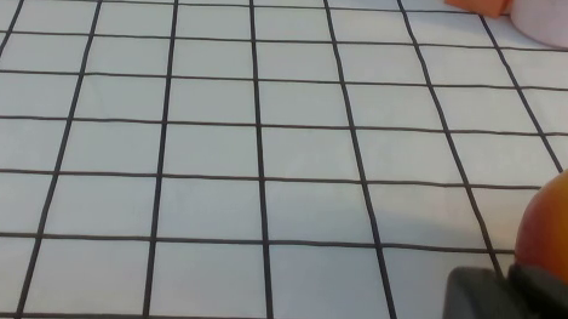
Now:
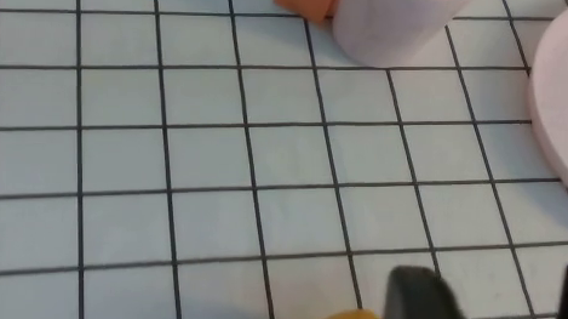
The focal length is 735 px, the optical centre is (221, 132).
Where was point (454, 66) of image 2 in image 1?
out of view
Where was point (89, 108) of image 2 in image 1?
[265, 67]
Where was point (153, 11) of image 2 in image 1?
[323, 7]
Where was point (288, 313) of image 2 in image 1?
[507, 236]
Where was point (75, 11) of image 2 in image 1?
[248, 6]
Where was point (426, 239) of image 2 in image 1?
out of view
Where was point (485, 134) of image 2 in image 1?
out of view
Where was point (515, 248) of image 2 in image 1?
out of view
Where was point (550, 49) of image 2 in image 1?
out of view
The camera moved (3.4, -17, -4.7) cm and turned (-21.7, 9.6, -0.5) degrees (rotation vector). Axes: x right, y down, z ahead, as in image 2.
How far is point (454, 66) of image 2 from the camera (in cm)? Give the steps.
Same point in image 1: out of view, so can't triangulate
Depth by eye ≈ 48.0 cm
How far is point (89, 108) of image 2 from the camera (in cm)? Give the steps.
Same point in image 1: (265, 67)
Lens distortion: small
Without the rotation = (265, 67) rotated by (21.7, -9.6, 0.5) degrees = (140, -240)
Shift in y = -240 − 108 = -348 px
Pixels from centre = -240 − 132 = -372 px
Depth = (focal length × move down − pixels from centre × move ahead) ÷ shift = (735 × (-17) − (-372) × (-4.7)) ÷ (-348) = (-12495 − 1748.4) ÷ (-348) = -14243.4 ÷ (-348) = 40.9 cm
